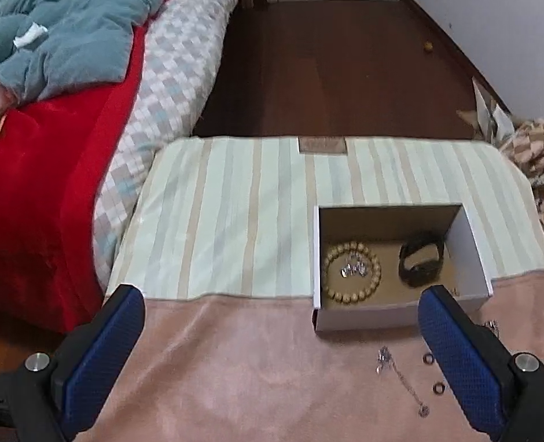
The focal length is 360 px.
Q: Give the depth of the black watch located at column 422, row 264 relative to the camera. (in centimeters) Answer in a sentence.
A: The range from the camera to the black watch located at column 422, row 264 is 37.3cm.
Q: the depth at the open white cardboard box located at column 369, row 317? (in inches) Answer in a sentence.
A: The open white cardboard box located at column 369, row 317 appears at a camera distance of 13.2in.
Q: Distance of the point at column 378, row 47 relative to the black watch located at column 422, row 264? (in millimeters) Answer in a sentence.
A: A straight line from the black watch located at column 422, row 264 to the point at column 378, row 47 would be 1604mm long.
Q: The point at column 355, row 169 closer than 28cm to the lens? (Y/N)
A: N
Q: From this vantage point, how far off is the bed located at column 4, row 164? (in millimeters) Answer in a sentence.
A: The bed located at column 4, row 164 appears at a camera distance of 493mm.
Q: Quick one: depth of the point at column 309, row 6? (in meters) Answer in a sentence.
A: Along the camera's viewing axis, the point at column 309, row 6 is 1.992m out.
